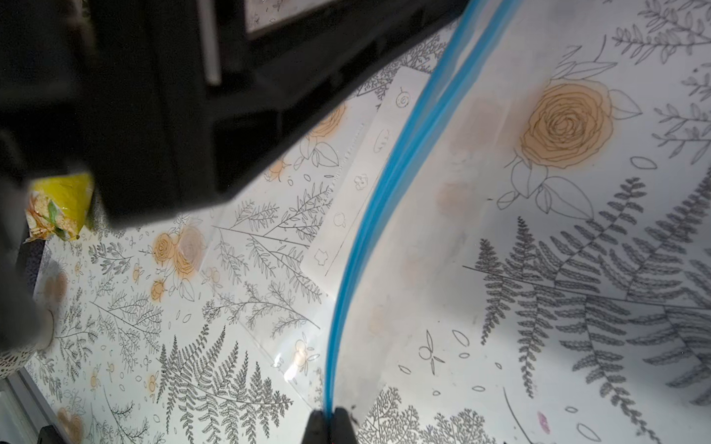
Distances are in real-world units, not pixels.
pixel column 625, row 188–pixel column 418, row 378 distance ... 5 inches
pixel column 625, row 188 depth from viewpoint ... 6 inches
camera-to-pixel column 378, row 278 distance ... 8 inches
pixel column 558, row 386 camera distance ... 6 inches
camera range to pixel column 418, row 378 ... 7 inches
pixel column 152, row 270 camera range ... 12 inches
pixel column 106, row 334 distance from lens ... 13 inches
